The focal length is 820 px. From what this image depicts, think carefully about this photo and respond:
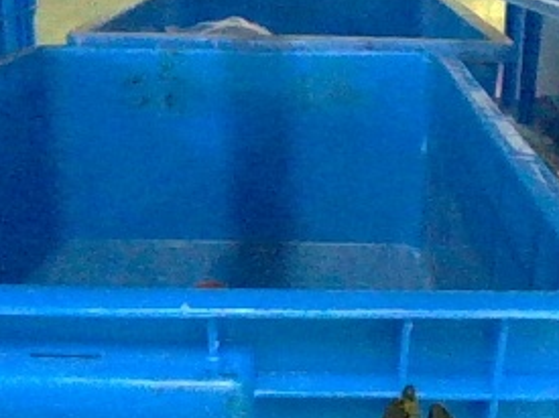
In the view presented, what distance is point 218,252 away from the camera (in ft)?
2.116

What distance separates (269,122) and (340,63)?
2.75 inches

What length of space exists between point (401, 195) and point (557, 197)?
0.333 meters

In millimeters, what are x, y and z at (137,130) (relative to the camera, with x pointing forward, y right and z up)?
(635, -108, 59)

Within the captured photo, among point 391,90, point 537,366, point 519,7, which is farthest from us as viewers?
point 519,7

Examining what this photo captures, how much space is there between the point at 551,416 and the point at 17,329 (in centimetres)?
15.0

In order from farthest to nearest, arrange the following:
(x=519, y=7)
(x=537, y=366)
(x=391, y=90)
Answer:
(x=519, y=7), (x=391, y=90), (x=537, y=366)

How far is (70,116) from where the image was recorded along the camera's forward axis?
631 mm

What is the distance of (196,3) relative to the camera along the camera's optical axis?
3.465 ft

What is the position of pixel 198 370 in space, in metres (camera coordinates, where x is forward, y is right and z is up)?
(0.216, -0.021, -0.043)

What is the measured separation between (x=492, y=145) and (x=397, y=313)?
0.190 m

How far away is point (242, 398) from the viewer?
21.4 cm

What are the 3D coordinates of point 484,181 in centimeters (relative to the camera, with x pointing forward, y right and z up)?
(39.4, 10.0, 1.3)

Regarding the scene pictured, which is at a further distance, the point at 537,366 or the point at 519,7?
the point at 519,7

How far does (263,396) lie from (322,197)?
1.400 ft

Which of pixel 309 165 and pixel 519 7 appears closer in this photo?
pixel 309 165

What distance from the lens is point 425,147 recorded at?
620 millimetres

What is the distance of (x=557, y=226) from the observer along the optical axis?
0.273 m

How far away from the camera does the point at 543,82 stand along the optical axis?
902mm

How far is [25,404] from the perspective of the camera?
0.719 ft

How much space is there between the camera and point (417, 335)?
0.712 ft

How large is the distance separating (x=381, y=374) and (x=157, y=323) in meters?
0.062

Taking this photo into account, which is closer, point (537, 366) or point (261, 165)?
point (537, 366)
